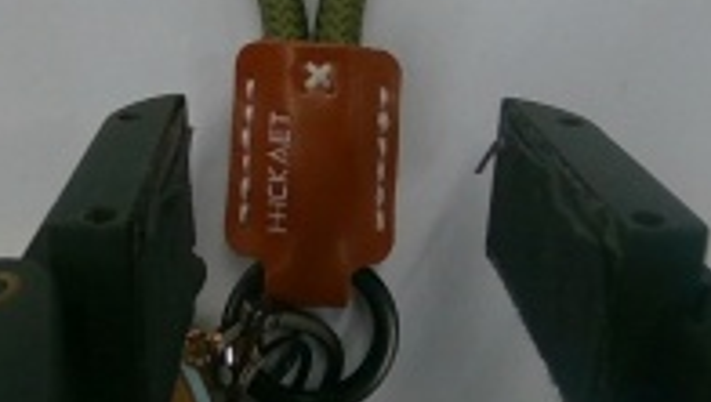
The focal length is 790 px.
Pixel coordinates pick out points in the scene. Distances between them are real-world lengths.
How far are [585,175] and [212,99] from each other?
0.064 metres

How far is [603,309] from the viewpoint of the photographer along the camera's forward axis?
0.261ft

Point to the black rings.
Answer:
(306, 353)

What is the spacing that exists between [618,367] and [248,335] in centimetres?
6.0

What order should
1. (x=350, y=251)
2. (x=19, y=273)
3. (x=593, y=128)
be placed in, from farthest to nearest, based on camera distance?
(x=350, y=251), (x=593, y=128), (x=19, y=273)

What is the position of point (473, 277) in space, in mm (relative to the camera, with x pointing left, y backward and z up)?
(-20, -136, -13)

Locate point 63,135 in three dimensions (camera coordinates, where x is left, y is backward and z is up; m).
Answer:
(0.048, -0.125, 0.011)

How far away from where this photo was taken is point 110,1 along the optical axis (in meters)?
0.123

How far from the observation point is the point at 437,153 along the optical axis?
0.132 metres

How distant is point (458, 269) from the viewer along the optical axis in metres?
0.135

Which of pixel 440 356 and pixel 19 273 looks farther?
pixel 440 356

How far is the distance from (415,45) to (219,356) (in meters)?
0.059

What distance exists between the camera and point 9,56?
122mm

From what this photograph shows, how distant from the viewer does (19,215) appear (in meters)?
0.126

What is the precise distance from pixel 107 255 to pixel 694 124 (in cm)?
10.4

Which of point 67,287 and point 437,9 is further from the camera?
point 437,9

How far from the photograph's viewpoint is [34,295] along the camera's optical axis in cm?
7.1

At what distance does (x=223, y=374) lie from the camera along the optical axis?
12.4 centimetres
